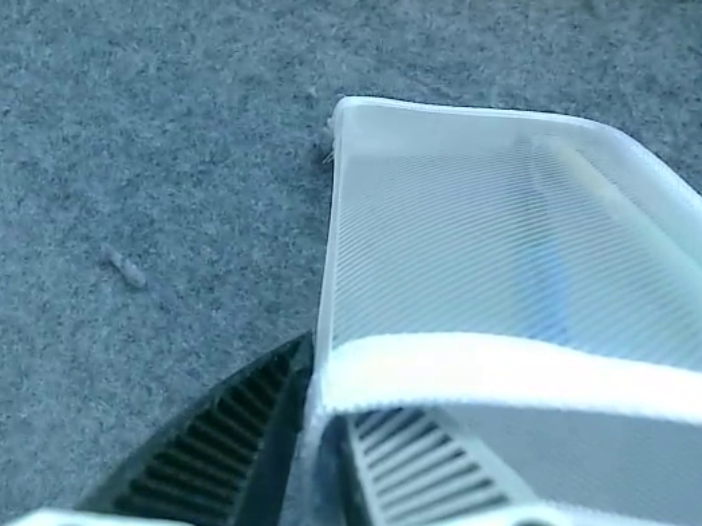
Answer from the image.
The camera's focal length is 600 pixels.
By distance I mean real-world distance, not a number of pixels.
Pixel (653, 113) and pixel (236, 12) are 20.6 cm apart.
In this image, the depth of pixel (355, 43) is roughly 29.9 cm.
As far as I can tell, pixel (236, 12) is 31.0 cm from the camera.
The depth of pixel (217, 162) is 29.8 cm.
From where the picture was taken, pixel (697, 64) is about 27.7 cm away.
